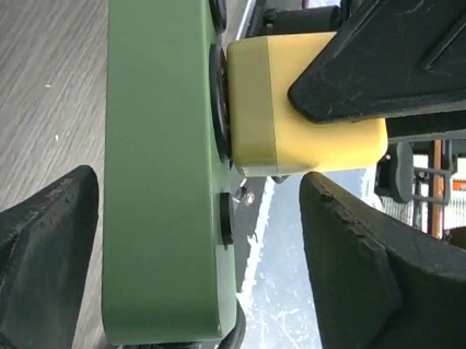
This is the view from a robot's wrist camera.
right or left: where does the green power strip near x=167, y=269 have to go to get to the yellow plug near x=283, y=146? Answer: right
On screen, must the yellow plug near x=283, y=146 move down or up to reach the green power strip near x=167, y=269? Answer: down
